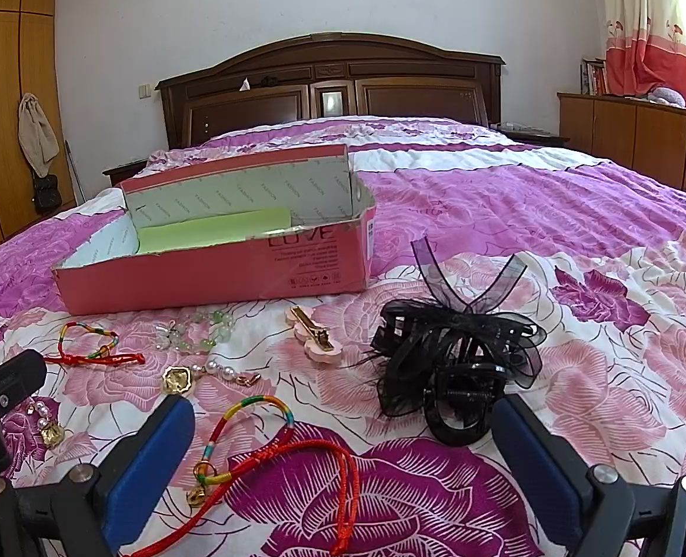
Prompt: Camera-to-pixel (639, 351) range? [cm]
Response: Close to 15.9 cm.

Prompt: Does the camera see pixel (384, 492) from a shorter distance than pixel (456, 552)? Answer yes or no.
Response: No

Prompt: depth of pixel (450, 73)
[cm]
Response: It's about 180.9 cm away.

